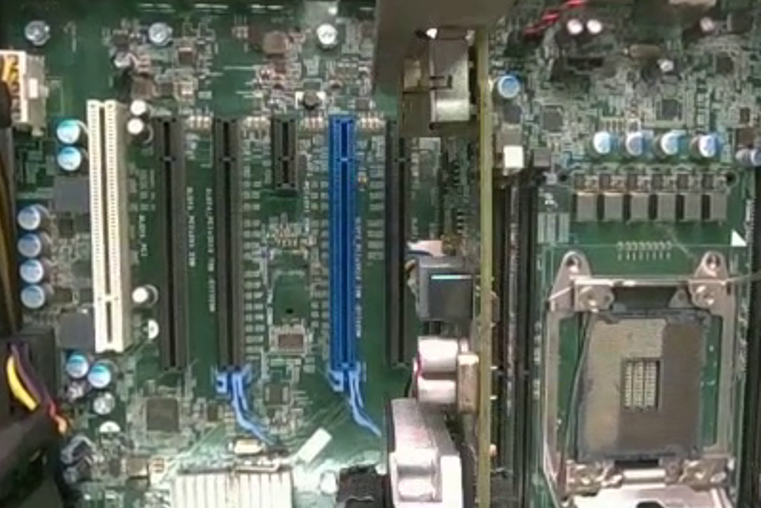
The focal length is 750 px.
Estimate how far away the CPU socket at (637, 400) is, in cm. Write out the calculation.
True span ≈ 8.6 cm
Opposite edges: (636, 503), (639, 280)
Span in the image = √((639 − 636)² + (503 − 280)²) = 223 px
Distance = focal length × true span / span in the image = 750 × 8.6 / 223 = 28.9 cm
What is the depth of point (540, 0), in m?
0.274
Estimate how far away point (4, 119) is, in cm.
21.4
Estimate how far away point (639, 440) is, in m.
0.293
